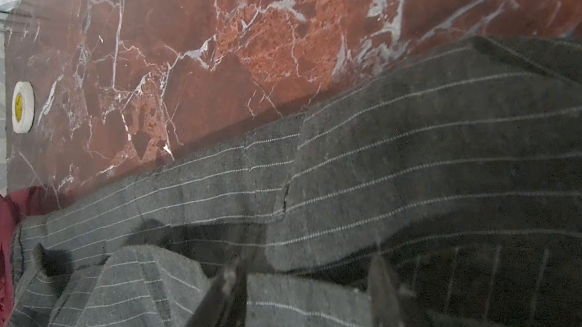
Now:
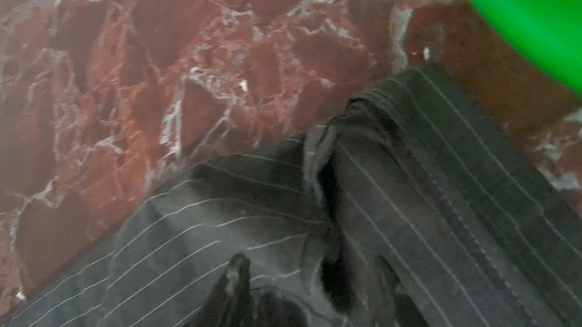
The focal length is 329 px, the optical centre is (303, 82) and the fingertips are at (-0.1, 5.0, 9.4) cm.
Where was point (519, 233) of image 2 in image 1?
out of view
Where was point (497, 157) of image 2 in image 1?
out of view
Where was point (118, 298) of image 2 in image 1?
[305, 193]
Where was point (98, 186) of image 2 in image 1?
[267, 56]
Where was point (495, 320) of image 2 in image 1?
out of view
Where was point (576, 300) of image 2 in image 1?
out of view
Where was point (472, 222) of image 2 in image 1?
out of view
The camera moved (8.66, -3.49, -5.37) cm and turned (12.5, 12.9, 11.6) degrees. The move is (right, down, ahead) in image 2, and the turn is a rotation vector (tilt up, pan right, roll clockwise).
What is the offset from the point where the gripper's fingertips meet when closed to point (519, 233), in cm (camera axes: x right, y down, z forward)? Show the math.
In image 1: out of view, so can't triangulate
Depth ≈ 11.9 cm
Right of the camera ≈ 7.8 cm
Down from the camera ≈ 5.1 cm
From the fingertips = (right, down, depth) − fingertips = (7.8, 5.1, 11.9) − (-0.1, 5.0, 9.4) = (7.9, 0.1, 2.5) cm
Would the fingertips close on that exact spot? no
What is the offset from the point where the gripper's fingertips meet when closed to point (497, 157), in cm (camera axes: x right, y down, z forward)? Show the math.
In image 1: out of view, so can't triangulate
Depth ≈ 12.7 cm
Right of the camera ≈ 7.5 cm
Down from the camera ≈ 2.7 cm
From the fingertips = (right, down, depth) − fingertips = (7.5, 2.7, 12.7) − (-0.1, 5.0, 9.4) = (7.6, -2.3, 3.3) cm
Would the fingertips close on that exact spot? no
